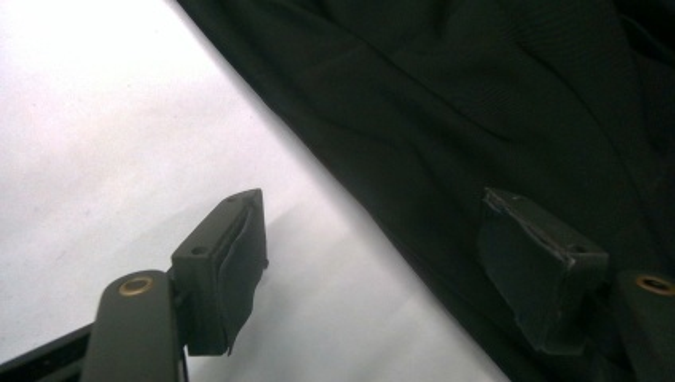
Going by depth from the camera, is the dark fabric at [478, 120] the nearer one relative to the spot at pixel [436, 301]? Nope
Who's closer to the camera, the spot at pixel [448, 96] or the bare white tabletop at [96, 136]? Looks like the bare white tabletop at [96, 136].
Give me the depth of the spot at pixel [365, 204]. Maybe 0.125 meters.
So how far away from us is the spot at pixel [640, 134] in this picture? I'd estimate 0.150 meters.
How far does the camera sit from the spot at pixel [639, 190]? Roughly 0.132 meters.
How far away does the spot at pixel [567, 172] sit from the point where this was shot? It's roughly 0.130 meters from the lens.
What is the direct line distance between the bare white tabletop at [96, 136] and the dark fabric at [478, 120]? About 0.146 meters, straight-line.
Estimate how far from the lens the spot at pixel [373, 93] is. It's roughly 0.134 meters from the lens.
